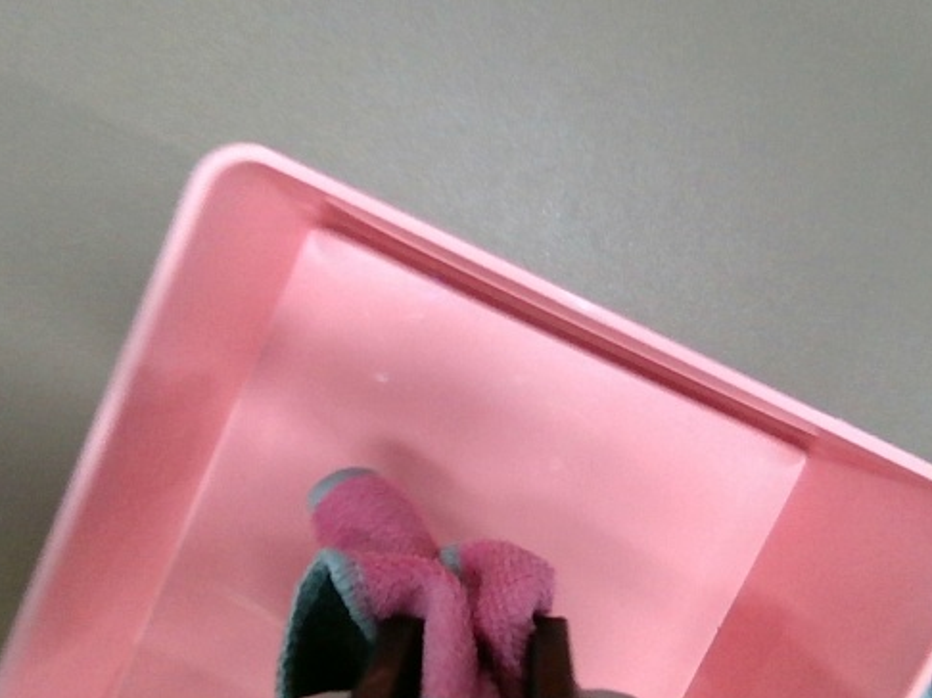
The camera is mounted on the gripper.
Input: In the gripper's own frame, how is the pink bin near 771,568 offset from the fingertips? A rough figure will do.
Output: Shift 0.11 metres right, 0.03 metres down and 0.13 metres forward.
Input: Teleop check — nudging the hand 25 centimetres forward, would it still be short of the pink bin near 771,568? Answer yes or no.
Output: no
